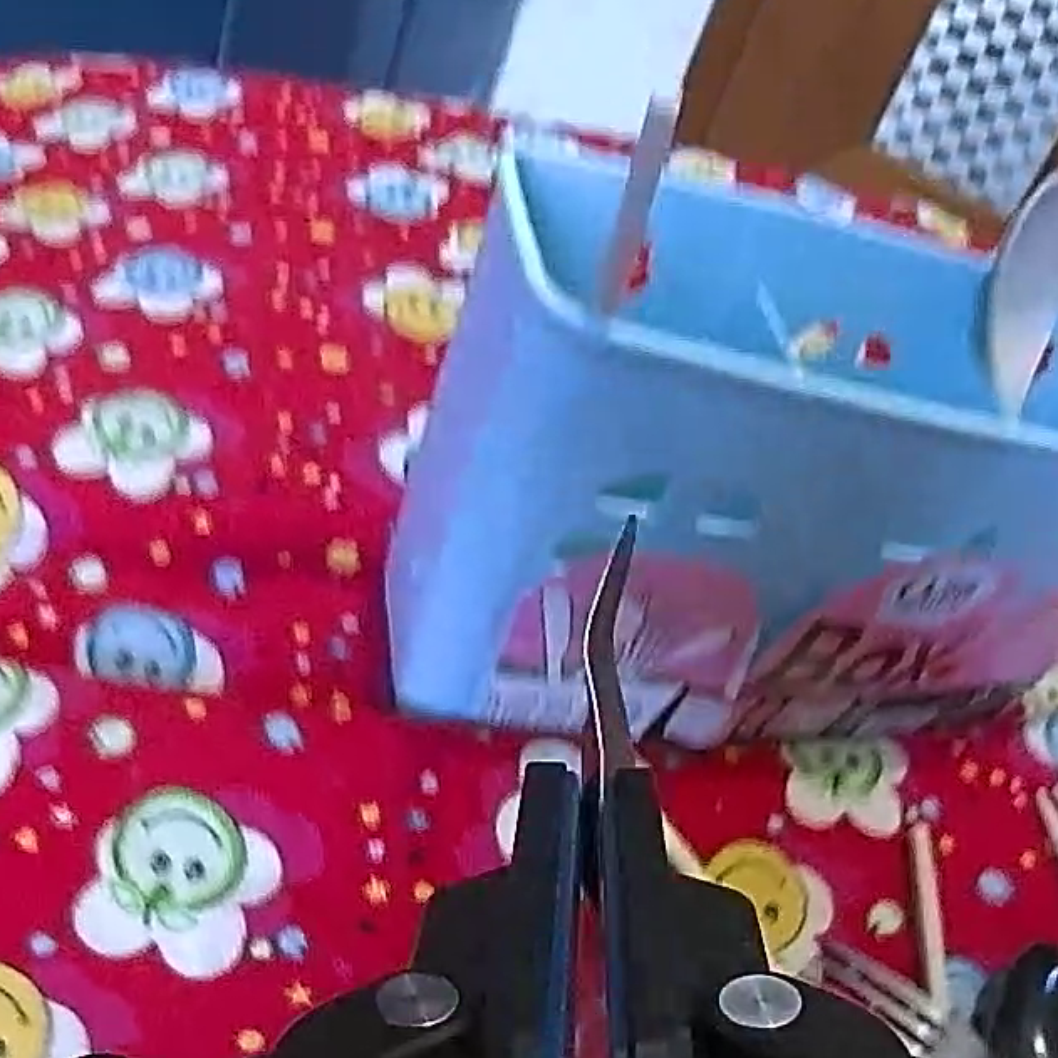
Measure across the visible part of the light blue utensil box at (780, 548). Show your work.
Physical size ≈ 12.3 cm
Edge pixels: (734, 738), (861, 223)
Apparent size = √((861 - 734)² + (738 - 223)²) = 530 px
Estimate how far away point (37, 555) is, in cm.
22.7
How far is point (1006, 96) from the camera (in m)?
1.36
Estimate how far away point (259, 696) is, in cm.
22.2
